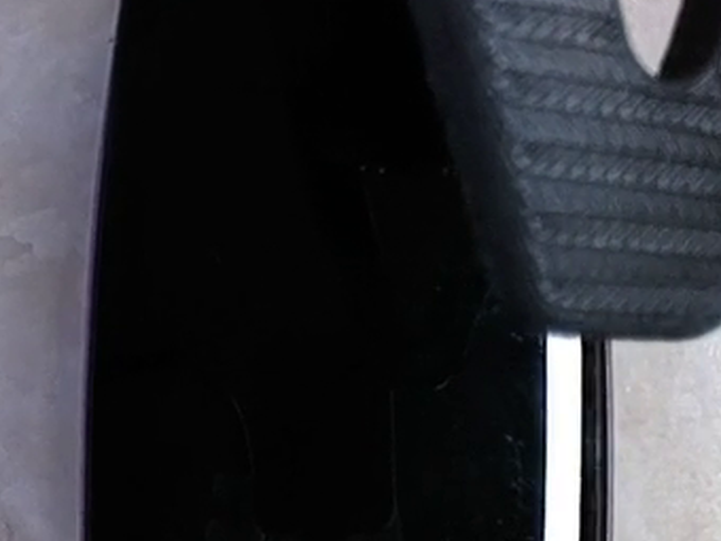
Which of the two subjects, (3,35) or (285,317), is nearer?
(285,317)

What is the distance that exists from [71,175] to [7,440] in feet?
0.267

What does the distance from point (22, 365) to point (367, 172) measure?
0.143 m

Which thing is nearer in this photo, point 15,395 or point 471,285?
point 471,285

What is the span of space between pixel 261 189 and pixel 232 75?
0.72 inches

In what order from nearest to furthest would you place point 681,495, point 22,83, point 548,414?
point 548,414
point 681,495
point 22,83

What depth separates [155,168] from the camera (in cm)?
10.2

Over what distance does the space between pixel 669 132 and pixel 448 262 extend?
6.2cm

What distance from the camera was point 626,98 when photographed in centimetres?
3.7

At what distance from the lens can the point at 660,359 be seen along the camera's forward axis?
0.177 m

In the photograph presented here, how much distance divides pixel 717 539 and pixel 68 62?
23.8cm

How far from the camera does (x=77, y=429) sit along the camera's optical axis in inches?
7.52

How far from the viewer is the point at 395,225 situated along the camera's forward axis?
0.329 ft

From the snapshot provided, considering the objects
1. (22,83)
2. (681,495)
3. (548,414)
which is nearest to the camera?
(548,414)

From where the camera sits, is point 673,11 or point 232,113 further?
point 673,11

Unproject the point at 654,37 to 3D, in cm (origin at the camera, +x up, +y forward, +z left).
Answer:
(6.8, 20.3, -8.8)

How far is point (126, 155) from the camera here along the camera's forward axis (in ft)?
0.335

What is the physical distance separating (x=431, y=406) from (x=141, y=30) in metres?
0.069

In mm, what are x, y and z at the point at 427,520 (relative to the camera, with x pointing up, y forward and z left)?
(-32, 93, -9)

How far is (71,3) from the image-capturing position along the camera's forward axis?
0.777 ft

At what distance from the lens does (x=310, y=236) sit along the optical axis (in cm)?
10.1

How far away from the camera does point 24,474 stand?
18.9 centimetres

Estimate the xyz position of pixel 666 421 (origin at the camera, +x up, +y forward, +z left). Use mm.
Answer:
(-37, 172, -75)
